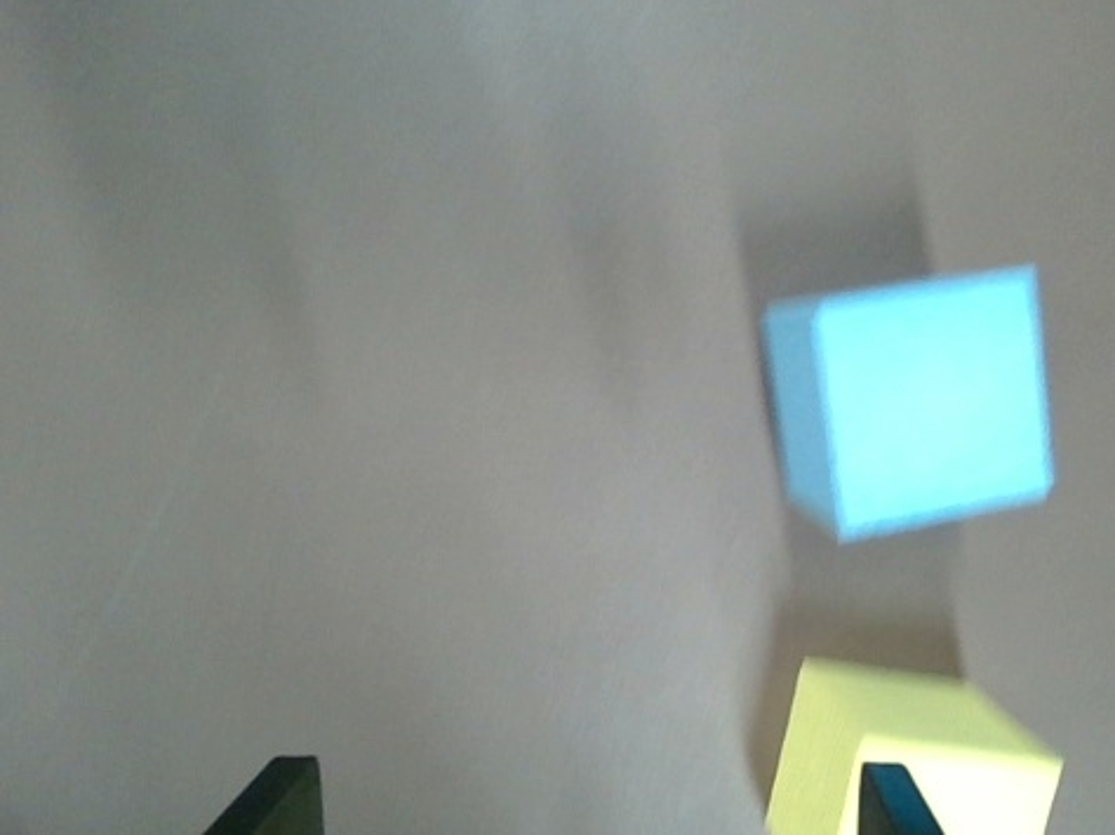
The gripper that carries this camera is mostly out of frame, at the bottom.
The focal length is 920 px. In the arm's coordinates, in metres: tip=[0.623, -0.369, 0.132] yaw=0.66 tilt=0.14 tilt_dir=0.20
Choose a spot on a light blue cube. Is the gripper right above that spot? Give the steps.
Light blue cube: at (909, 386)
Where the gripper would land: (564, 598)
Gap right in the image ≈ 0.090 m
Gap up in the image ≈ 0.069 m
Image right, in the arm's axes = (cos(yaw), sin(yaw)) = (cos(0.66), sin(0.66)) = (0.790, 0.613)
Image up, in the arm's axes = (-sin(yaw), cos(yaw)) = (-0.613, 0.790)
Move = gap right × image right + gap up × image up = 0.090 × (0.790, 0.613) + 0.069 × (-0.613, 0.790) = (0.029, 0.110) m
Target = tip + move = (0.623, -0.369) + (0.029, 0.110) = (0.652, -0.259) m
Length of the move = √(0.029² + 0.110²) = 0.114 m
Lined up (within 0.02 m)? 0.114 ≥ 0.02, so no
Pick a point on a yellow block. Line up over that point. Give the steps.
Yellow block: at (986, 777)
Where the gripper would land: (564, 598)
Gap right in the image ≈ 0.117 m
Gap up in the image ≈ -0.042 m
Image right, in the arm's axes = (cos(yaw), sin(yaw)) = (cos(0.66), sin(0.66)) = (0.790, 0.613)
Image up, in the arm's axes = (-sin(yaw), cos(yaw)) = (-0.613, 0.790)
Move = gap right × image right + gap up × image up = 0.117 × (0.790, 0.613) + (-0.042) × (-0.613, 0.790) = (0.118, 0.039) m
Target = tip + move = (0.623, -0.369) + (0.118, 0.039) = (0.741, -0.330) m
Length of the move = √(0.118² + 0.039²) = 0.124 m
Lined up to begin with (within 0.02 m)? 0.124 ≥ 0.02, so no
